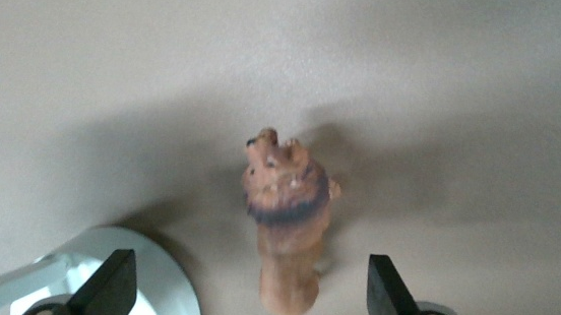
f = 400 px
Q1. Is the lion statue sitting left or right of the fingertips?
A1. right

Q2. What's the camera depth reading for the lion statue, in cm? Just the number.
A2. 15.5

